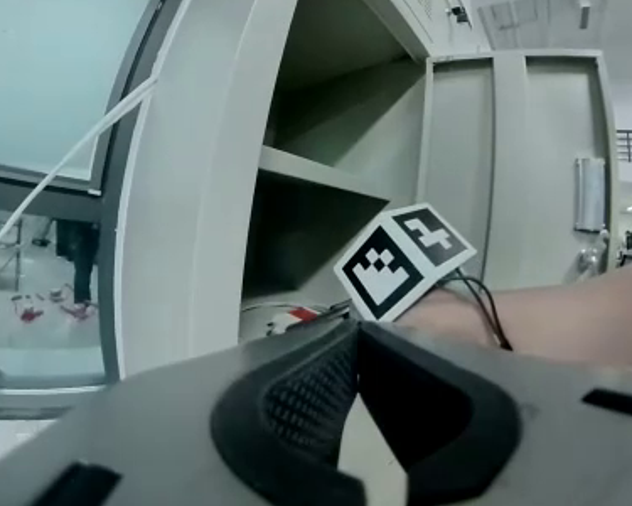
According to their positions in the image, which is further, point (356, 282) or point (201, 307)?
point (356, 282)

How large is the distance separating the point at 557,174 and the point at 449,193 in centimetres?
14.3

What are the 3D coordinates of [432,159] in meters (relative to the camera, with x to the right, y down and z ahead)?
(0.161, -0.127, 0.312)

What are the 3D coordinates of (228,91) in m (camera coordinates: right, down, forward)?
(-0.052, -0.086, 0.121)

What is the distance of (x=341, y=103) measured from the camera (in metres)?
0.44

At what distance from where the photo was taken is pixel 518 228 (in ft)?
0.81

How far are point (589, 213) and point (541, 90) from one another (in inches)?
6.90

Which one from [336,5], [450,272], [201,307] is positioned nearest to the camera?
[201,307]

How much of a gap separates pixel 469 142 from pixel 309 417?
34.4 centimetres

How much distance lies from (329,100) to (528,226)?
0.43 m

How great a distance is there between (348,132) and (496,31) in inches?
213.45

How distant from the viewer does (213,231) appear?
138 mm

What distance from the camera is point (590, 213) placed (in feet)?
0.64

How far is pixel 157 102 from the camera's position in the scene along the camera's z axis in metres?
0.32

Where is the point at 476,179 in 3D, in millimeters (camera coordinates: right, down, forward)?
(205, -88, 276)

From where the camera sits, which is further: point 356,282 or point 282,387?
point 356,282

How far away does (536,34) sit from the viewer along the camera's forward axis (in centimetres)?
245.2

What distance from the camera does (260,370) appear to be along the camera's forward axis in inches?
2.93

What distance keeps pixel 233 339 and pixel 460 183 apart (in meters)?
0.31

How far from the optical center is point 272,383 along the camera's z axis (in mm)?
68

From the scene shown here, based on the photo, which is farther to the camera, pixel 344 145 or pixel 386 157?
pixel 344 145

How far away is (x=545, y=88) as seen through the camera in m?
0.20

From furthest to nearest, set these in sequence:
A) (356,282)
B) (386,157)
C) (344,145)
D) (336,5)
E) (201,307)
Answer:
(344,145) > (386,157) > (336,5) > (356,282) > (201,307)
